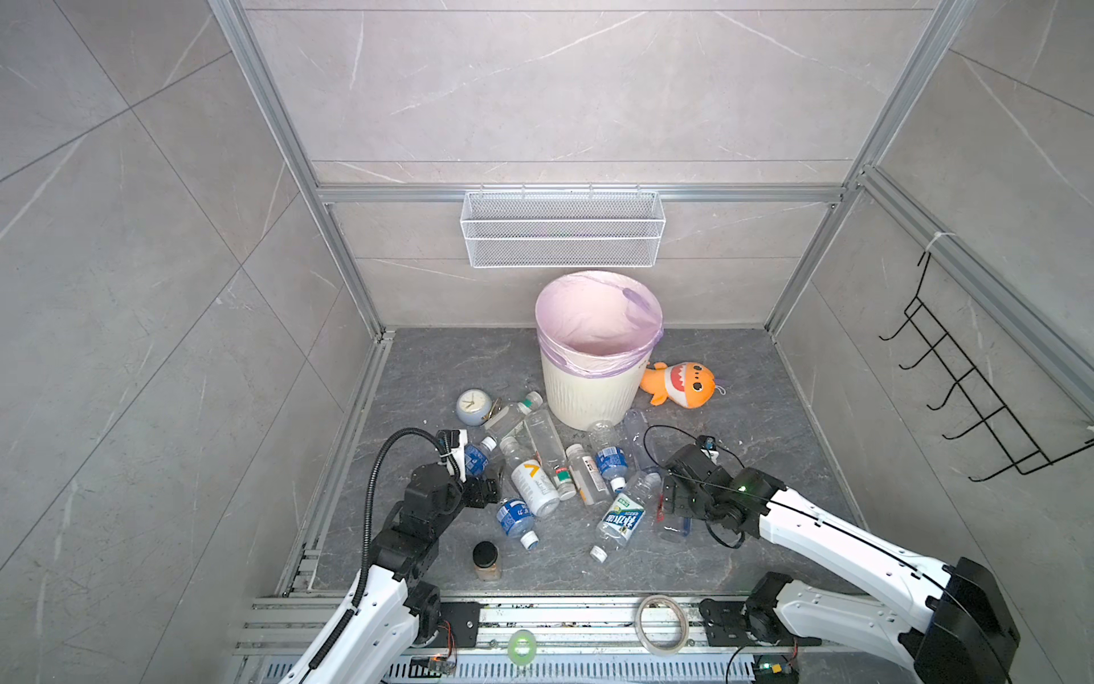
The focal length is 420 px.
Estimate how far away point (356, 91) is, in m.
0.788
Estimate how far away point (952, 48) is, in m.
0.714
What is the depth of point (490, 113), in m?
0.813
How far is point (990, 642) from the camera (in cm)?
42.6
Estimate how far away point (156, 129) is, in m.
0.577
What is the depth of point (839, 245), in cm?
100.1
